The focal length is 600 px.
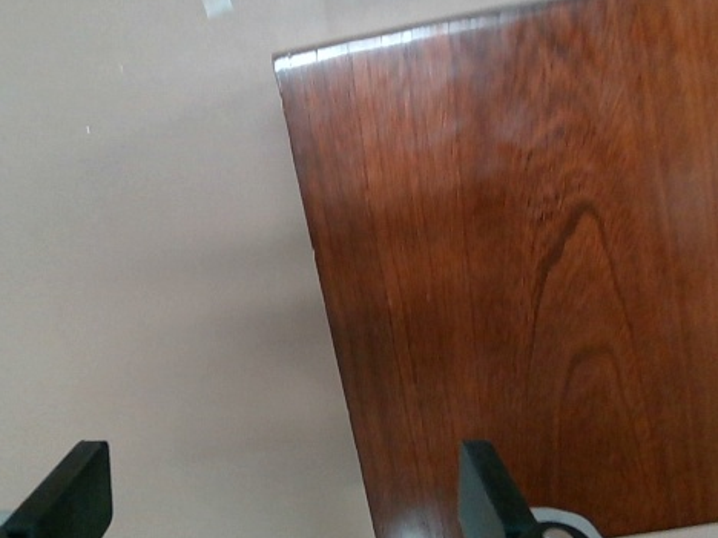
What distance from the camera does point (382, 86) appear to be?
0.323m

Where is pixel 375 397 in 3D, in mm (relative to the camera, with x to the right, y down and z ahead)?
(9, 80, 378)

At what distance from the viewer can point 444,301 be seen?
0.360 meters

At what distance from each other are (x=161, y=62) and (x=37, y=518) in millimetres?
473

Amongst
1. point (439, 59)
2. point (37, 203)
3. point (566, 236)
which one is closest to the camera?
point (439, 59)

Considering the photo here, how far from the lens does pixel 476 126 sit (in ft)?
1.087

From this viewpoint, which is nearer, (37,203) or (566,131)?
(566,131)

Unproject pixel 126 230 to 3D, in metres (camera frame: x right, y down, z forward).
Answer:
(-0.222, -0.037, 0.553)

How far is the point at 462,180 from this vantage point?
1.114 ft

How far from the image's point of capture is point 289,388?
0.605 m

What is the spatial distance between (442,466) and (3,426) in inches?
18.89

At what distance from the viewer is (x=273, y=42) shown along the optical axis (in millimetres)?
509

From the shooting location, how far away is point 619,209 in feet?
1.139

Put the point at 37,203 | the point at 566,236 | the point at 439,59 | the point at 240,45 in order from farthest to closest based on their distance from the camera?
the point at 37,203 → the point at 240,45 → the point at 566,236 → the point at 439,59

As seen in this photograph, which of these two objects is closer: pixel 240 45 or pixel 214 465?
pixel 240 45

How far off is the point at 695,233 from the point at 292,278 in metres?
0.340

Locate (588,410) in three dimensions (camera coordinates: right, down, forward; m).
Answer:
(0.143, 0.088, 0.384)

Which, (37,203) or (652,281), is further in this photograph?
(37,203)

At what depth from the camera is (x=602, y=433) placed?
1.276 ft

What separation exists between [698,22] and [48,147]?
514 millimetres

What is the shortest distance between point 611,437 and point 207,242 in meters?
0.371

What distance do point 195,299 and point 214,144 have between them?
0.152 m

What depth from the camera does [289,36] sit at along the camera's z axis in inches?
20.00
